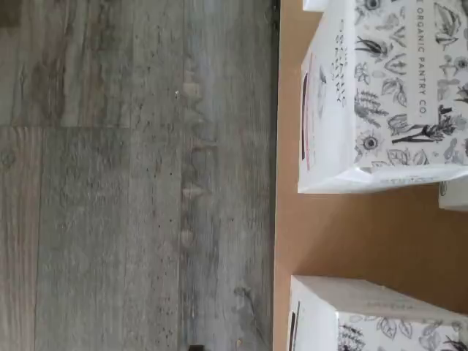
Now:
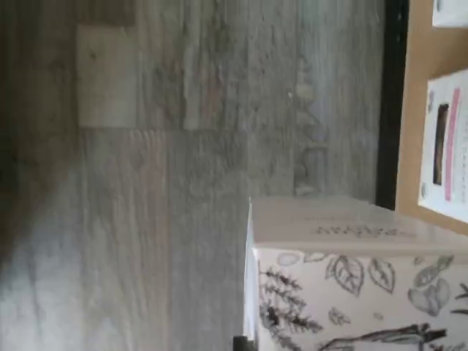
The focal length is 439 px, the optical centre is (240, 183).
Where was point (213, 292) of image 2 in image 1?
[86, 310]
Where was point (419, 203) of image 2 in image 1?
[297, 189]
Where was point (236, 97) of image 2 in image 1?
[119, 94]
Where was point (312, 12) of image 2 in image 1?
[198, 14]
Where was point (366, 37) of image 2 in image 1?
[254, 37]
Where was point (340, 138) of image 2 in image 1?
[230, 137]
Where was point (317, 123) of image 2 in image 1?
[206, 121]
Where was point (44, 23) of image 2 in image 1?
out of view
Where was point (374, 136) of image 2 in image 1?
[266, 135]
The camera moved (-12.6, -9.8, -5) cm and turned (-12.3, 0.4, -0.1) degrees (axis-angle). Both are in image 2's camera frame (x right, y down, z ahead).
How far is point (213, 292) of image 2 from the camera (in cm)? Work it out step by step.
Same point in image 1: (86, 310)
Lens distortion: small
Corrected for the turn = (86, 310) rotated by (12.3, -0.4, 0.1) degrees = (88, 212)
Parallax in x = 88 − 213 = -125 px
Pixels from centre = 88 − 240 = -152 px
Depth = (focal length × move right − pixels from centre × move ahead) / parallax = (439 × (-12.6) − (-152) × (-5)) / (-125) = (-5531.4 − 760) / (-125) = -6291.4 / (-125) = 50.3 cm
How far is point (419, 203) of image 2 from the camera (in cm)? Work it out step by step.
Same point in image 1: (297, 189)
Lens distortion: small
Corrected for the turn = (297, 189) rotated by (12.3, -0.4, 0.1) degrees = (295, 94)
Parallax in x = 295 − 419 = -124 px
Pixels from centre = 295 − 240 = 55 px
Depth = (focal length × move right − pixels from centre × move ahead) / parallax = (439 × (-12.6) − 55 × (-5)) / (-124) = (-5531.4 − (-275)) / (-124) = -5256.4 / (-124) = 42.4 cm
